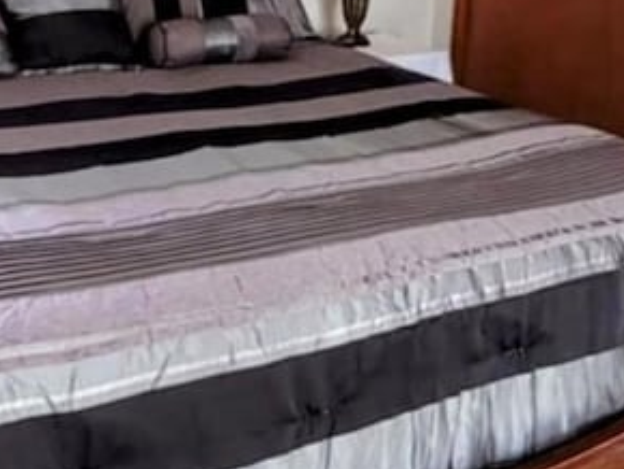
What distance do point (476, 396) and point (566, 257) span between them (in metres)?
0.29

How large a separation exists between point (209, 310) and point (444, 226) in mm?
510

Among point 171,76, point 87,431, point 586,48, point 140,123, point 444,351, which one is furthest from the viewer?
point 586,48

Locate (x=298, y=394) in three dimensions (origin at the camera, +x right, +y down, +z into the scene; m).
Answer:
(-0.02, 0.22, 1.94)

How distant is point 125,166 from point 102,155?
9cm

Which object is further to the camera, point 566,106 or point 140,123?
point 566,106

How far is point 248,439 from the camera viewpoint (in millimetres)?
1893

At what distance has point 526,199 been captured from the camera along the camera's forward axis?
242cm

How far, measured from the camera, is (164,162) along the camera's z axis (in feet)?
8.30

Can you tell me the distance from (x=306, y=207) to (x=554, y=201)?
448mm

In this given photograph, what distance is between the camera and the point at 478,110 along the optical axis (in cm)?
305

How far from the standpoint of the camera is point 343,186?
243 centimetres

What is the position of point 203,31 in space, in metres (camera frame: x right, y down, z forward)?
(-0.28, -0.52, 3.46)

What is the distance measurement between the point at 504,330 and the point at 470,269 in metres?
0.11

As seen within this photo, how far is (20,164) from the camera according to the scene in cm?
248

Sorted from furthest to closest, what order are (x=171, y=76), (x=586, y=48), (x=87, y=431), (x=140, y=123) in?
(x=586, y=48), (x=171, y=76), (x=140, y=123), (x=87, y=431)

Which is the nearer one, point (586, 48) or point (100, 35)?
point (100, 35)

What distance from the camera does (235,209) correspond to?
2.27 metres

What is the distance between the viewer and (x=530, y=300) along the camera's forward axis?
7.23 ft

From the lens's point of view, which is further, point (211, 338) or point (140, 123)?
point (140, 123)

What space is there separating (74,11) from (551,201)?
4.66 ft

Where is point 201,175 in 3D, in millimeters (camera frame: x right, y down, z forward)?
(-198, -106, 2451)

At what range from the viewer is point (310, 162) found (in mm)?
2569
